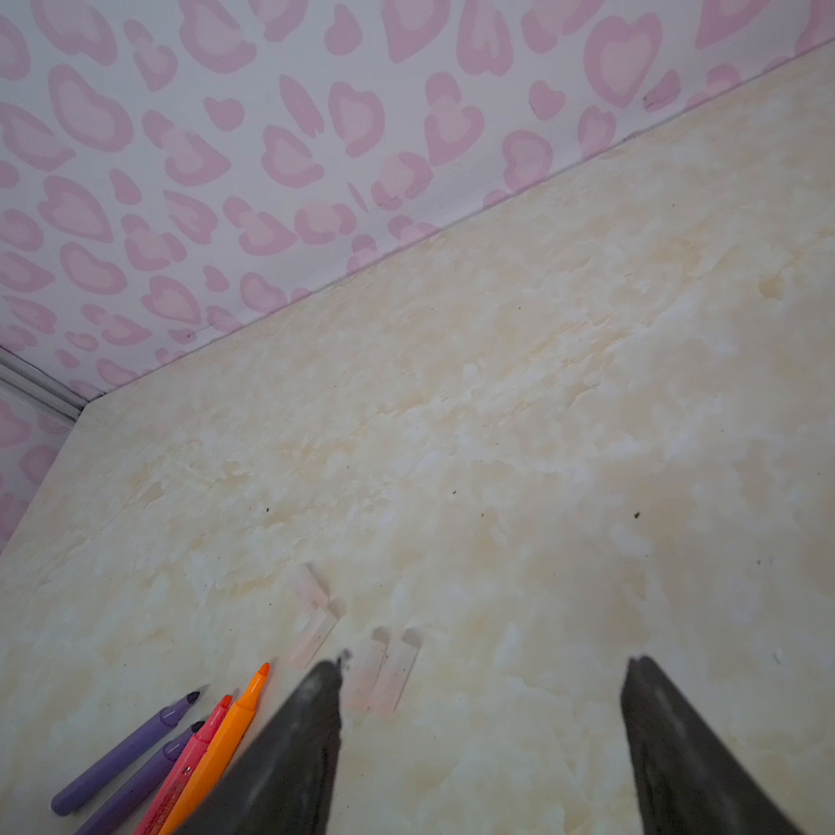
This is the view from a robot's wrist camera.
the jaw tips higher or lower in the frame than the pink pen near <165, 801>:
Higher.
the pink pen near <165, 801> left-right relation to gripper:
Left.
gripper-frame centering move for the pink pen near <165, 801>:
Left by 0.191m; down by 0.238m.
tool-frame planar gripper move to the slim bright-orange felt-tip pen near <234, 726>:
Left by 0.153m; down by 0.209m.
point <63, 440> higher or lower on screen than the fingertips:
Higher.
